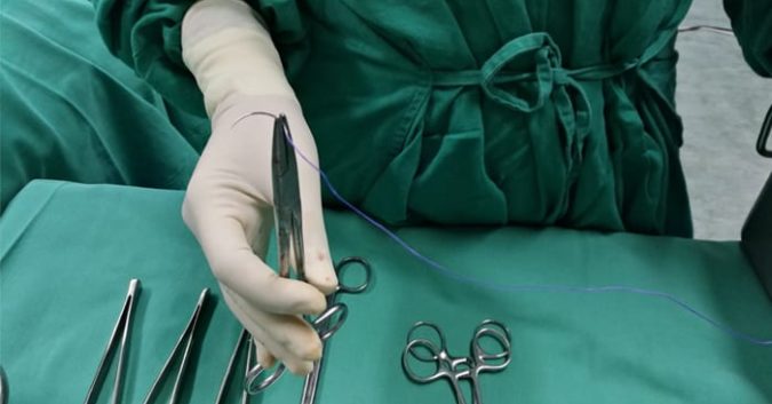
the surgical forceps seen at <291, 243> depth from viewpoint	0.675 metres.
